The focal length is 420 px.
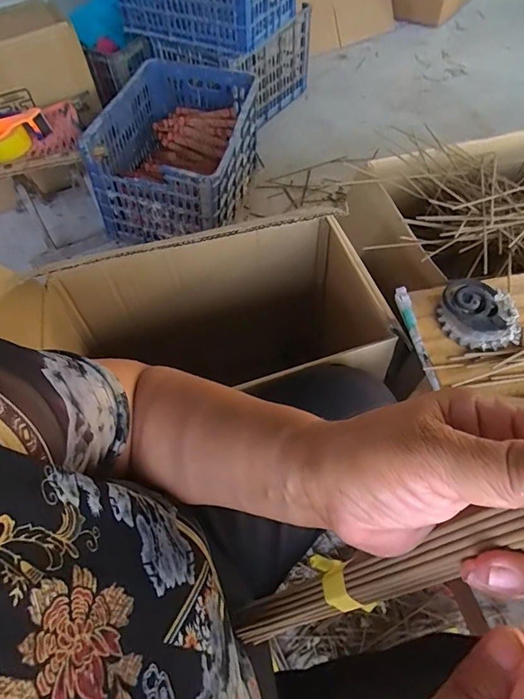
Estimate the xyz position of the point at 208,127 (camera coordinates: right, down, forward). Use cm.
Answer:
(-15.0, -62.2, 118.6)

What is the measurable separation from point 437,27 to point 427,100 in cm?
48.0

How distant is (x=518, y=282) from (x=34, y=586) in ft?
1.88

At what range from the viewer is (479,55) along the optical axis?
1.63 m

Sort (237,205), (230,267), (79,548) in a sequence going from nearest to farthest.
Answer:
(79,548) → (230,267) → (237,205)

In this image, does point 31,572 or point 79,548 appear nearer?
point 31,572

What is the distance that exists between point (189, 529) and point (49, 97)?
4.207 ft

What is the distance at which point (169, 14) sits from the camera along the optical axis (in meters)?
1.17

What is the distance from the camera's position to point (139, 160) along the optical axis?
120.1cm

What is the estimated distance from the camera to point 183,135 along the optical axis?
3.856 ft

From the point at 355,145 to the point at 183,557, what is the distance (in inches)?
58.02

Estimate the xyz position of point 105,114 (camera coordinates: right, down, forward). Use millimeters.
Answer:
(-358, -537, 965)

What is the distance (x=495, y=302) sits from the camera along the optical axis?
478 mm

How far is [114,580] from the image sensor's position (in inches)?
7.46

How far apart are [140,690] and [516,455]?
0.585 ft

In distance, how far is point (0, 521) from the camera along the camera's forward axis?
16.1cm

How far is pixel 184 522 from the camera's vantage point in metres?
0.26

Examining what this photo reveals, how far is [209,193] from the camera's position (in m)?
0.94

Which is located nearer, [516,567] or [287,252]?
[516,567]

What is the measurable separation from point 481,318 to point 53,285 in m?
0.57

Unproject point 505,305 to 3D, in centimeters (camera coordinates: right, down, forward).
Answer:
(27.2, -4.9, 47.3)

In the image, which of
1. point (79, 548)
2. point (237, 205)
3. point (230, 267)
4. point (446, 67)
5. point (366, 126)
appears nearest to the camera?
point (79, 548)
